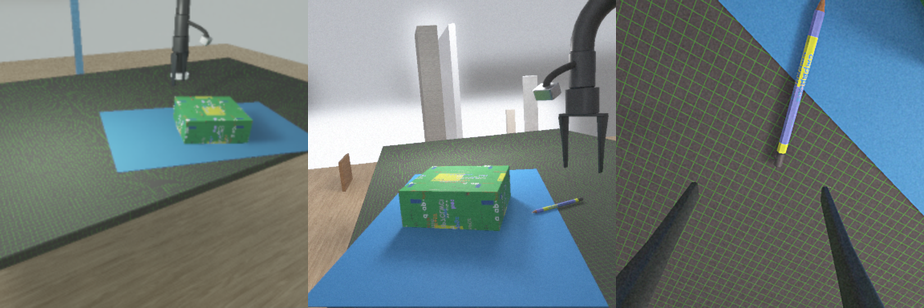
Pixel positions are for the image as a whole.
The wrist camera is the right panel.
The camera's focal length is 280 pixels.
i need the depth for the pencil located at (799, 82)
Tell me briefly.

8.9 inches from the camera.

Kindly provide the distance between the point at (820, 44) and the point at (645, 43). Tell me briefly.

That's roughly 5.5 inches.

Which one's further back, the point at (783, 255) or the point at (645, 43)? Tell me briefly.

The point at (783, 255) is further away.

